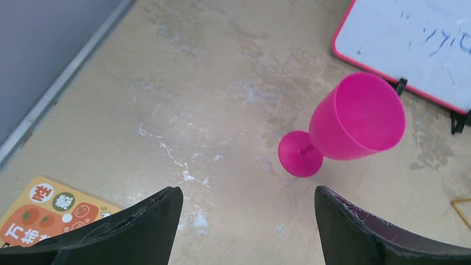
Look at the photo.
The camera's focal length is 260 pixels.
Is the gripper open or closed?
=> The gripper is open.
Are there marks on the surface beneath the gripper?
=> Yes, there are pale marks.
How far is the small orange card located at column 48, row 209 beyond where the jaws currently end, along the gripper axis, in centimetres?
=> 6.3
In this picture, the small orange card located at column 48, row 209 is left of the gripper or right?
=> left
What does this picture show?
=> A black two-fingered gripper is over a worn, marked surface with a bright pink goblet-shaped object, part of a white board with dark markings, and part of an orange patterned item.
